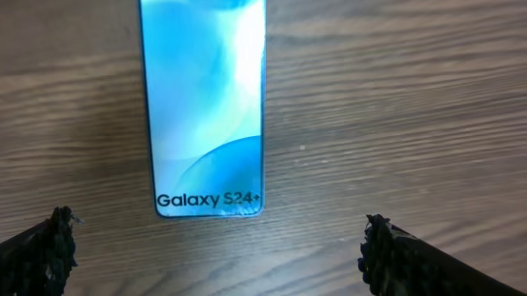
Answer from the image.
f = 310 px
What is the two-direction offset between the gripper axis and the phone at (x=201, y=6)? Reply in plain English. Adjust 1 cm left and 5 cm up.
Compute the distance along the gripper's forward axis from the finger tips to the phone at (x=201, y=6). Reply in plain English. The phone at (x=201, y=6) is 13 cm ahead.
